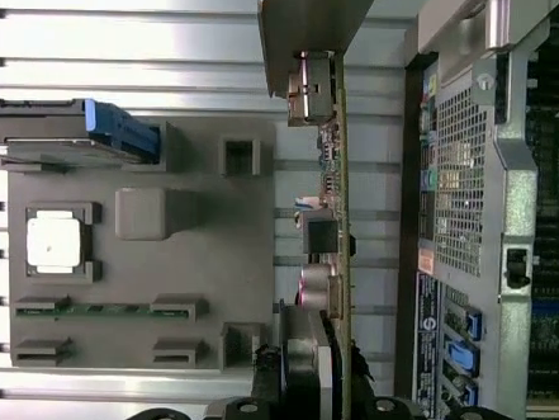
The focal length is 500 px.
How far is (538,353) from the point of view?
0.395m

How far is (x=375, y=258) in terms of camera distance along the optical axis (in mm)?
415

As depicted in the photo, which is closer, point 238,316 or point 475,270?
point 475,270

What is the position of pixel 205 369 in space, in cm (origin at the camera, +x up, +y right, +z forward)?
(-13.3, -6.1, 41.3)

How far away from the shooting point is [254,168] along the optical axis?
0.370 meters

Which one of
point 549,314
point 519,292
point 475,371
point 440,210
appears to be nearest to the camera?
point 519,292

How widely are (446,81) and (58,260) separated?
12.62 inches

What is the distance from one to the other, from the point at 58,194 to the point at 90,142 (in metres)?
0.166

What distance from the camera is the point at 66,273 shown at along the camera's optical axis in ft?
1.313

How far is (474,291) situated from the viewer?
27.8 centimetres

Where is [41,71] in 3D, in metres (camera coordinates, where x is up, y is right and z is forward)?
(0.115, -0.199, 0.419)

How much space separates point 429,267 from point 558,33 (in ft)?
0.647

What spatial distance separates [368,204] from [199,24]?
0.668 feet

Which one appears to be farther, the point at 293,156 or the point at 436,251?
the point at 293,156

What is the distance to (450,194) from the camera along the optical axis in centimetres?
32.6

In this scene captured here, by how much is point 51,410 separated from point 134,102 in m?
0.270

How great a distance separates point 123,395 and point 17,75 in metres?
0.282

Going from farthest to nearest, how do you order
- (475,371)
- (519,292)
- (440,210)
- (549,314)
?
(549,314), (440,210), (475,371), (519,292)

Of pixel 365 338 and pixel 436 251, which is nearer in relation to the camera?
pixel 436 251

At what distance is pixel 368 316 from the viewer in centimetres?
41.5

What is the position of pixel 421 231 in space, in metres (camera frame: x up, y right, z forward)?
(-0.017, 0.111, 0.388)

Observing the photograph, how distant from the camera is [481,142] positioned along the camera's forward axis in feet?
0.912

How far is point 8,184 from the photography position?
1.351ft
